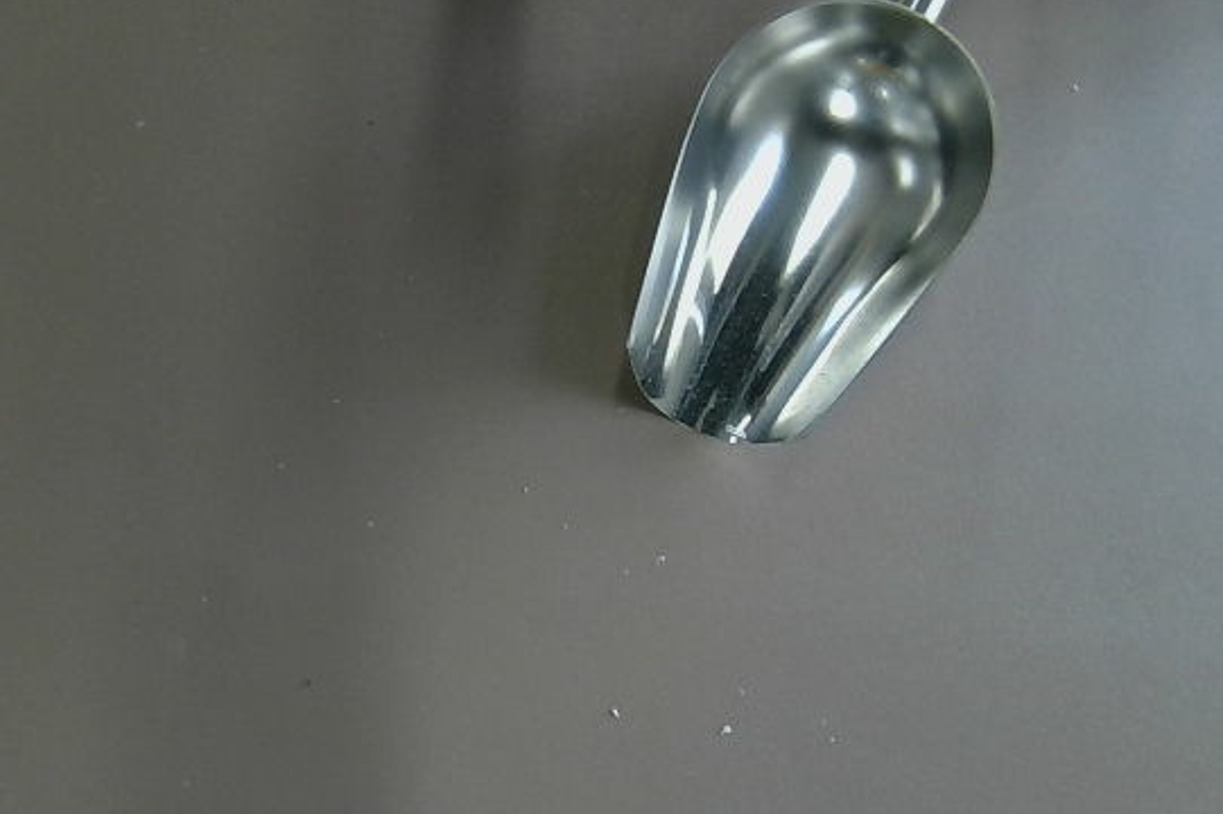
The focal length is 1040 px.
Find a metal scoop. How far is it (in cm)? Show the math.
Location: (835, 166)
Endpoints: (698, 106), (985, 196)
Apparent size = √((985 − 698)² + (196 − 106)²) = 301 px
Physical size ≈ 9.6 cm
Depth = focal length × physical size ÷ apparent size = 1040 × 9.6 ÷ 301 = 33.2 cm
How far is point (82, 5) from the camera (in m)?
0.357
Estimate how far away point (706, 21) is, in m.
0.371
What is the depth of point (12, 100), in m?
0.355
